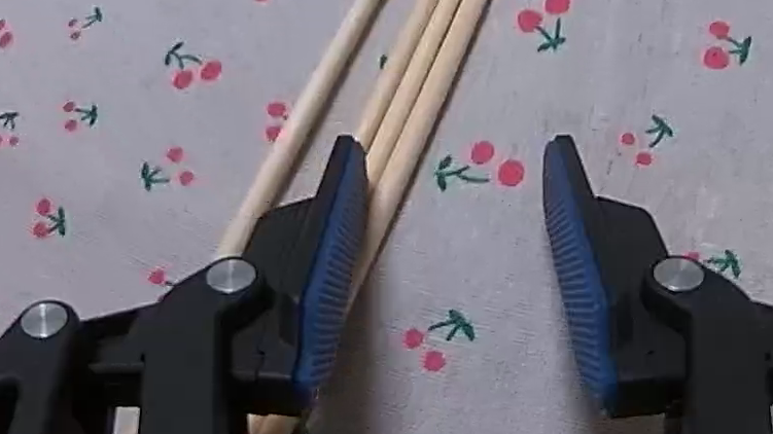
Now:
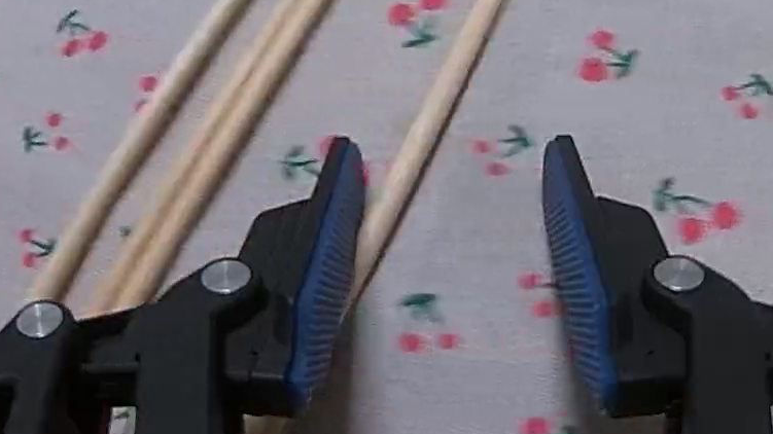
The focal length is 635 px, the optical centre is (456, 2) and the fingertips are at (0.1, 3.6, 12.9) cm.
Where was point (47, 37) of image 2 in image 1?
[153, 70]
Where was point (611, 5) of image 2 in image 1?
out of view
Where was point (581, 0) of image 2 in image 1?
out of view
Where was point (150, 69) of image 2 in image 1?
[275, 96]
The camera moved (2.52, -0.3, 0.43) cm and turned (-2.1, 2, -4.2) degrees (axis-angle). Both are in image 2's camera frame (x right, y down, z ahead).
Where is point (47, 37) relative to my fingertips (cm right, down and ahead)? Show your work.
Same point in image 1: (153, 70)
Lens distortion: too large to triangulate
Depth ≈ 14.8 cm
Right of the camera ≈ -11.2 cm
Down from the camera ≈ 1.0 cm
From the fingertips = (right, down, depth) - fingertips = (-11.2, 1.0, 14.8) - (0.1, 3.6, 12.9) = (-11.3, -2.6, 1.9) cm
If I closed now, would that point be between the fingertips? no
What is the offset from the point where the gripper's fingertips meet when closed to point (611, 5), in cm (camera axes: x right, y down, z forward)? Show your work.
Same point in image 1: out of view, so can't triangulate
Depth ≈ 15.2 cm
Right of the camera = (x - centre x) × depth / focal length = (611 - 456) × 15.2 / 635 = 3.7 cm
Down from the camera = (y - centre y) × depth / focal length = (5 - 2) × 15.2 / 635 = 0.1 cm
From the fingertips = (right, down, depth) - fingertips = (3.7, 0.1, 15.2) - (0.1, 3.6, 12.9) = (3.6, -3.5, 2.3) cm
If I closed now, would that point be between the fingertips? no
